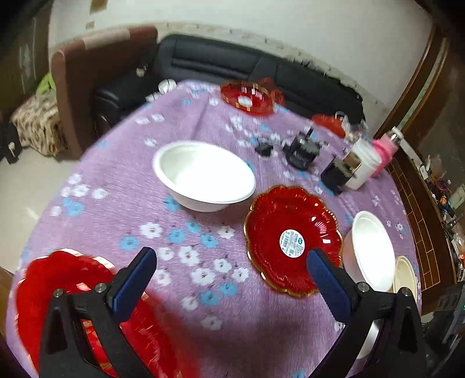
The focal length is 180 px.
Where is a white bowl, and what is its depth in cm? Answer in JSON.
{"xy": [203, 174], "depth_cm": 26.6}
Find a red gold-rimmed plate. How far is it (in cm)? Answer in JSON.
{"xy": [291, 241], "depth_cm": 24.7}
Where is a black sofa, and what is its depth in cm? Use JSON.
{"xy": [232, 64], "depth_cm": 105.1}
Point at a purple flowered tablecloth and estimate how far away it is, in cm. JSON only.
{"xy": [186, 238], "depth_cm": 21.4}
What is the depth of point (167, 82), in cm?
109.3
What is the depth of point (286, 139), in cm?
40.0
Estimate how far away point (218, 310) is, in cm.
17.2
